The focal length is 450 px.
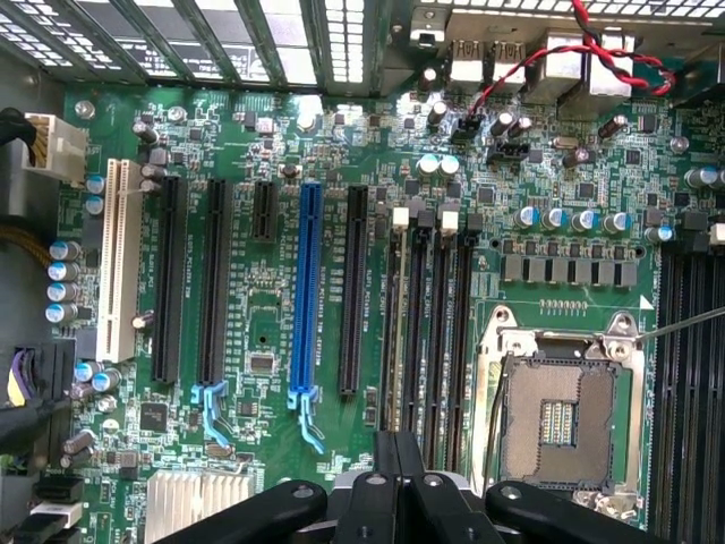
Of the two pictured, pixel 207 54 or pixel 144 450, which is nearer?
pixel 207 54

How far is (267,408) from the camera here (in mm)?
201

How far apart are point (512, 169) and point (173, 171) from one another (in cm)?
15.4

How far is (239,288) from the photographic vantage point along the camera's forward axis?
20.1 cm

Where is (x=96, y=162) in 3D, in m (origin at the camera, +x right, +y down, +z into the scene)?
(-0.120, -0.052, 0.200)

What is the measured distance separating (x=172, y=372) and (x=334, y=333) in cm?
7.3

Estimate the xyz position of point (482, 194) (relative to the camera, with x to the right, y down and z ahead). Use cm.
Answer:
(5.5, -3.8, 20.2)

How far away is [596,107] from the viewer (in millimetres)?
187

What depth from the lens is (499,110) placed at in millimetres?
202

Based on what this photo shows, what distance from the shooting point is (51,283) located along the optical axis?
0.661ft

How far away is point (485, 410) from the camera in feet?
0.659

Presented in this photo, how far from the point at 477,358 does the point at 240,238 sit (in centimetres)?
12.0

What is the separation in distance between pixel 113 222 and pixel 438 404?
16.1cm

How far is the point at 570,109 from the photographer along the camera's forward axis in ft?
0.643

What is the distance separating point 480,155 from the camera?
203 mm

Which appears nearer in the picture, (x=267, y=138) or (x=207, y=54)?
(x=207, y=54)

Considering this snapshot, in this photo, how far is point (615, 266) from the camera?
19.8 centimetres

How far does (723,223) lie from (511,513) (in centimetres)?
19.0

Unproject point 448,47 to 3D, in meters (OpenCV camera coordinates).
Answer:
(0.037, -0.099, 0.189)

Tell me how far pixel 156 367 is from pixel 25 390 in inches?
1.83
